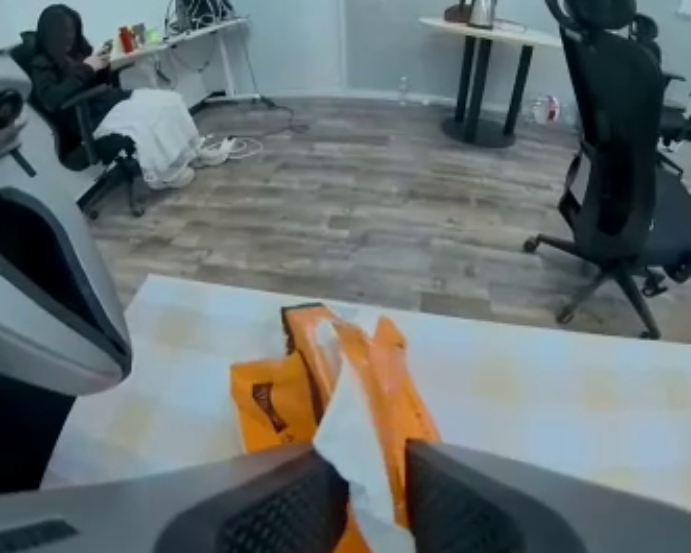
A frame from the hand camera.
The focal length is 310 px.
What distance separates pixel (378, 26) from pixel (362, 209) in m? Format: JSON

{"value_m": 1.79}

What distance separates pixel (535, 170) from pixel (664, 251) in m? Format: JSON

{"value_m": 1.29}

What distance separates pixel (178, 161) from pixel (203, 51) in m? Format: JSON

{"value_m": 1.57}

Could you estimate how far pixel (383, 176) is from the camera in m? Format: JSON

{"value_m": 1.74}

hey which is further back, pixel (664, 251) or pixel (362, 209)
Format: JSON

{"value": "pixel (362, 209)"}

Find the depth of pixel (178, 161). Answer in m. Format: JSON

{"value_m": 1.69}

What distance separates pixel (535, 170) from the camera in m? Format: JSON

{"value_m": 1.75}

